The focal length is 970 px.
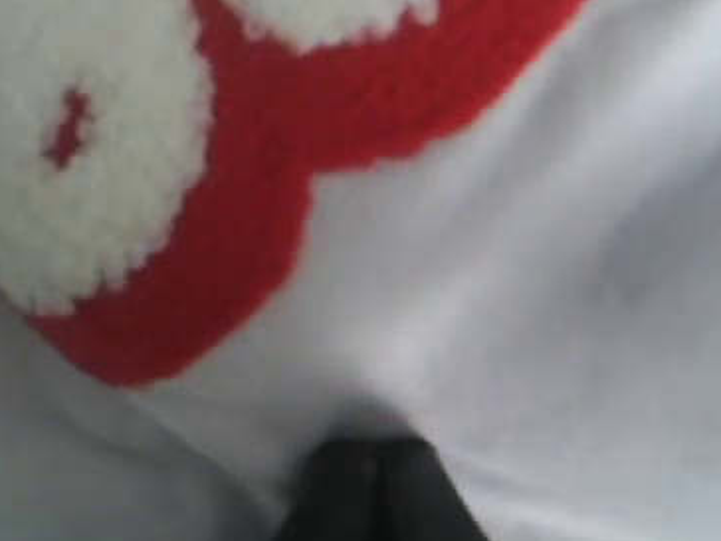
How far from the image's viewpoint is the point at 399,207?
0.353ft

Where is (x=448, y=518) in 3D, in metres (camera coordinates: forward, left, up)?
(0.097, -0.009, -0.024)

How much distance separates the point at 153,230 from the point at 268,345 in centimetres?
1.9

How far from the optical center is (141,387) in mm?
116

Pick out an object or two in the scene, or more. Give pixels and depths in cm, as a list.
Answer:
- white T-shirt (696, 304): 11.3 cm
- red logo (337, 64): 10.3 cm

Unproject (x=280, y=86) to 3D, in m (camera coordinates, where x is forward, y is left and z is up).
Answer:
(0.103, 0.009, 0.020)

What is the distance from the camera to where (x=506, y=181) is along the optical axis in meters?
0.11

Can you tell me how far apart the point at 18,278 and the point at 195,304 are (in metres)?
0.02

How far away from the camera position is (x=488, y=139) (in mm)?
106

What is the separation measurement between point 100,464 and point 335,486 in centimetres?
3.3

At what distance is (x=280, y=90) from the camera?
103 millimetres

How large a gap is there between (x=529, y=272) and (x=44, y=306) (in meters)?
0.06

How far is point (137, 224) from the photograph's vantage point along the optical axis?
0.11 meters

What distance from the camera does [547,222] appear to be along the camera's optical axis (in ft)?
0.36

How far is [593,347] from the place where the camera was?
116mm
